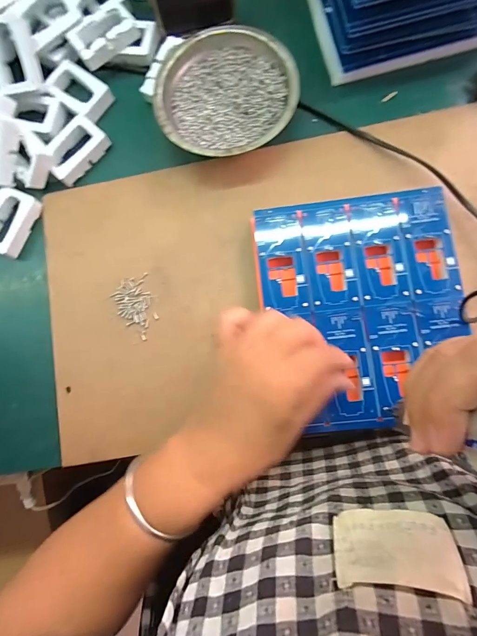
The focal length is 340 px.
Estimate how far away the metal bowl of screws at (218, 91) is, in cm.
31.7
